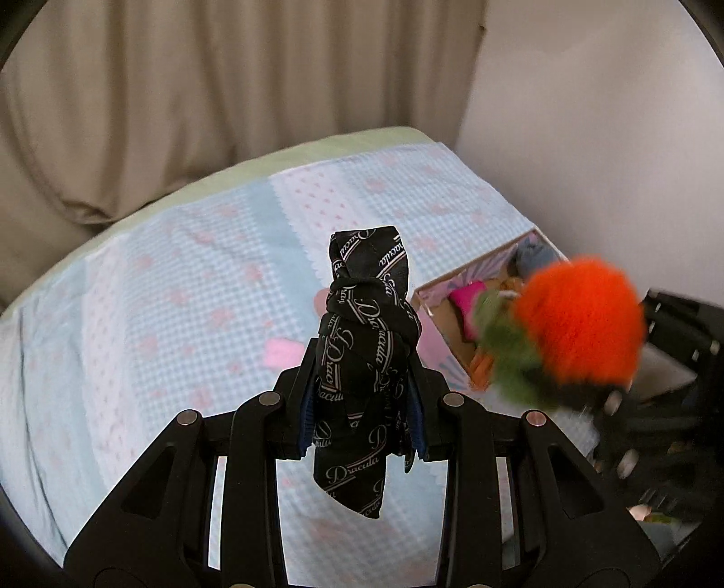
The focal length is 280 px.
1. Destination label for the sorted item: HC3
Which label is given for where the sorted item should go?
HC3
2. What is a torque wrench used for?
It tightens bolts or nuts to a set amount of turning force.
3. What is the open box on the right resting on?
a patchwork quilt
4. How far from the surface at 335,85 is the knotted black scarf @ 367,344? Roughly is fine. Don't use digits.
Eighty centimetres
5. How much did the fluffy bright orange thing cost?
can't tell from the photo
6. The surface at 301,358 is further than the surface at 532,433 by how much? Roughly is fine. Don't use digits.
Thirty-seven centimetres
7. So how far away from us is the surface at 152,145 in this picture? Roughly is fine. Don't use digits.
Forty-seven centimetres
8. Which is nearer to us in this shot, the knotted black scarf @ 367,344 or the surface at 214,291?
The knotted black scarf @ 367,344
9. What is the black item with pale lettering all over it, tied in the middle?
a knotted piece of cloth
